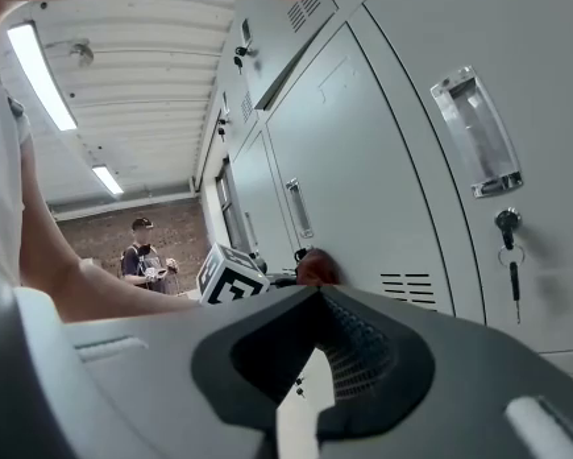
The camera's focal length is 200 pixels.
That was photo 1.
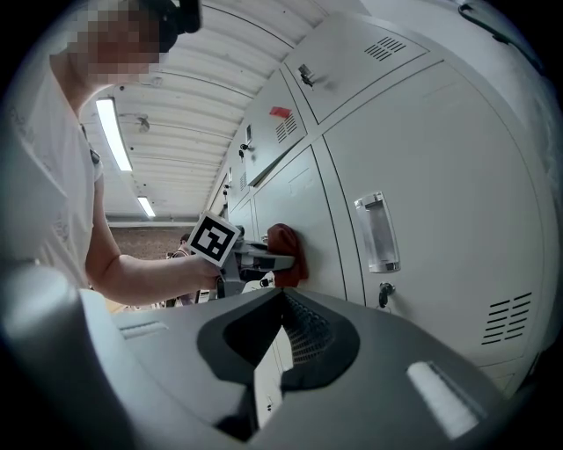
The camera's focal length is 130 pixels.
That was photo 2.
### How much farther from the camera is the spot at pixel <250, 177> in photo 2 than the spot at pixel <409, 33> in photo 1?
31.6 cm

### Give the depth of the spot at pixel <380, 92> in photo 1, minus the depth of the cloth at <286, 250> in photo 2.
-8.8 cm

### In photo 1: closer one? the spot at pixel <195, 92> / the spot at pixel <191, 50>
the spot at pixel <191, 50>

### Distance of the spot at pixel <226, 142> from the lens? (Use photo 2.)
176.7 cm

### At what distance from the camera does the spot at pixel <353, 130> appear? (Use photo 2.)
17.5 cm

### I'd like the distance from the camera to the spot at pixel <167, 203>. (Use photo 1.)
406.4 cm

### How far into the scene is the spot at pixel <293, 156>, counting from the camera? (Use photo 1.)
33.2 cm

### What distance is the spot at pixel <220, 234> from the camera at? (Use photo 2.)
18.7 cm

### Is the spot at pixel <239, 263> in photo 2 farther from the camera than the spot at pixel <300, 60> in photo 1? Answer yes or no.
no

